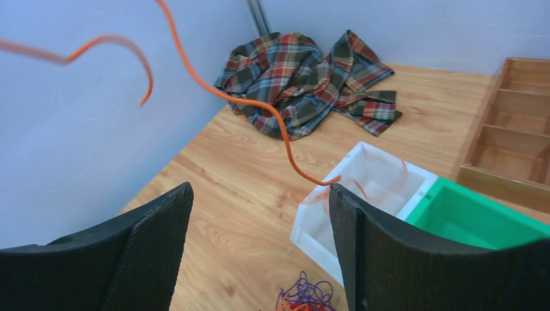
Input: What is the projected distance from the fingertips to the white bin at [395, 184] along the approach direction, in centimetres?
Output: 15.6 cm
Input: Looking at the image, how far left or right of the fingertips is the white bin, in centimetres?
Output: right 19.2 cm
